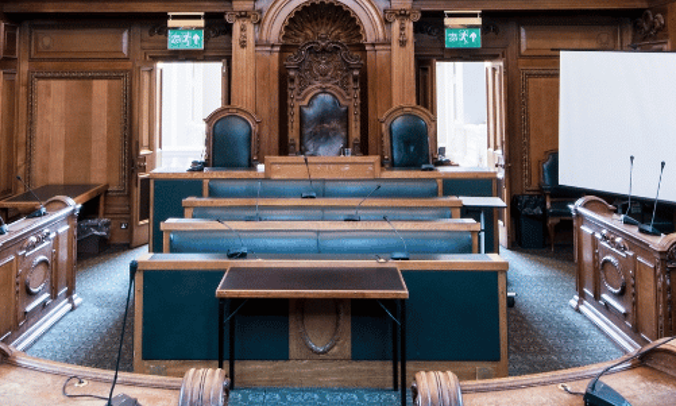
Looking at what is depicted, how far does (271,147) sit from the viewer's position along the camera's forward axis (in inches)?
343

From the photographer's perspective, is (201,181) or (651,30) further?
(651,30)

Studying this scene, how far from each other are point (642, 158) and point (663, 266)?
5.16 feet

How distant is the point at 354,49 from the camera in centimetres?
888

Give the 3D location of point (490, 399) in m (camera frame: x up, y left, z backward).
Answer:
(-0.66, -0.52, -2.49)

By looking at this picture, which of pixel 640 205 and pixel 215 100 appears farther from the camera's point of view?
pixel 215 100

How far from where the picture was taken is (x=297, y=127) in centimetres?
889

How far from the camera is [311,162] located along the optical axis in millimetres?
7320

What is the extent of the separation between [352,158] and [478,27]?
2.65 meters

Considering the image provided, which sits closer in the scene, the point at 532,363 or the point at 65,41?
the point at 532,363

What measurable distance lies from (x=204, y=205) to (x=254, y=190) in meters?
1.11

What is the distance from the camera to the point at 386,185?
22.7 feet

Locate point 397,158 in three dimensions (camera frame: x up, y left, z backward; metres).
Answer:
(0.50, -0.65, -7.87)

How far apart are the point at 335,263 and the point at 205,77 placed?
9.59 metres

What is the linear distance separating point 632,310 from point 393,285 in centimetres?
209

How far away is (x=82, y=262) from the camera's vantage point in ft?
26.6

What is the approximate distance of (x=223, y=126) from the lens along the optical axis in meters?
7.87

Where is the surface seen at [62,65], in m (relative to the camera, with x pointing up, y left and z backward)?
(1.77, 3.52, -9.04)

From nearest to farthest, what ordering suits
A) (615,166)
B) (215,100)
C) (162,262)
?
(162,262) < (615,166) < (215,100)

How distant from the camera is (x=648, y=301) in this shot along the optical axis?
4775 mm

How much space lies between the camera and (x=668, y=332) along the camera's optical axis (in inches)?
176

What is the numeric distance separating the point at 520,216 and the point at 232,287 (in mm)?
5879

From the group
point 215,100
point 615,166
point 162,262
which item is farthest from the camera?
point 215,100
